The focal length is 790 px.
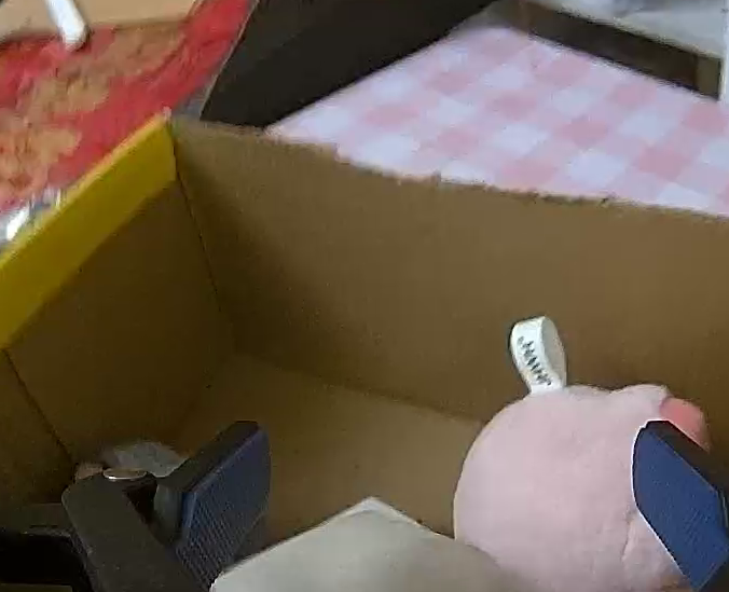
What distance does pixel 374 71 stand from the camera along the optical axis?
20.52 inches

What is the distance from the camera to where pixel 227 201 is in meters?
0.275

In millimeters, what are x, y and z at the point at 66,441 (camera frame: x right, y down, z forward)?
(-102, 50, 258)

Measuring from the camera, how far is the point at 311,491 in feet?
0.936

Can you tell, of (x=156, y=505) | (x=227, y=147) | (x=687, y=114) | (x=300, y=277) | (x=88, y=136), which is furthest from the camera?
(x=88, y=136)

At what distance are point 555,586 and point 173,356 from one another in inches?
6.83

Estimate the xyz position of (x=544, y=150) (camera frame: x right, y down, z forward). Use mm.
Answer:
(97, -79, 424)

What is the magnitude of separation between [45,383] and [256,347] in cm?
10.4

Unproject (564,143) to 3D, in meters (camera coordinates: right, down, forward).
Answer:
(0.109, -0.083, 0.426)

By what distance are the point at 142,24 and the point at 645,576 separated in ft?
1.669

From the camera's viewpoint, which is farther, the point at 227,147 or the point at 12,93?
the point at 12,93

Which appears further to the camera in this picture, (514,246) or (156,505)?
(514,246)

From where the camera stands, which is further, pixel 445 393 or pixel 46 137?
pixel 46 137

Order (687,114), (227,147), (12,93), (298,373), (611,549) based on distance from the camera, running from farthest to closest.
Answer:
(12,93)
(687,114)
(298,373)
(227,147)
(611,549)

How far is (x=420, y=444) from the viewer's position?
0.959ft

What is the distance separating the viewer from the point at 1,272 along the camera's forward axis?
220 millimetres

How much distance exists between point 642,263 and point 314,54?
342 mm

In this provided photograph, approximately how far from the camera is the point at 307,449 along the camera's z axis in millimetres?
300

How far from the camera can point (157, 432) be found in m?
0.303

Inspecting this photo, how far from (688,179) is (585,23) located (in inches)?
9.57

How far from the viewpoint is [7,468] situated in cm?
23.5

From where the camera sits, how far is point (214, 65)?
1.596ft

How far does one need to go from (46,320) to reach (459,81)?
0.332 meters
